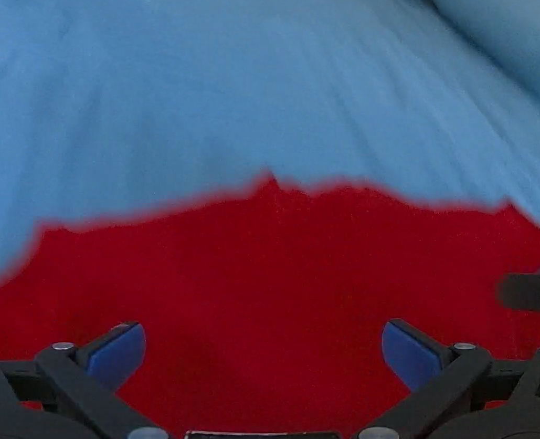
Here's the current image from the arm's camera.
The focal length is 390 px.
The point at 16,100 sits 304 mm from the camera.
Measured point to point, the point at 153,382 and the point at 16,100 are 300 mm apart.
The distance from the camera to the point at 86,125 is 296 mm.
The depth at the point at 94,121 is 302 mm.
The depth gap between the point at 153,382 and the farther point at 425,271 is 81 mm.
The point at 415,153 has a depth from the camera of 362 mm.
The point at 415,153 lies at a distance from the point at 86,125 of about 304 mm.
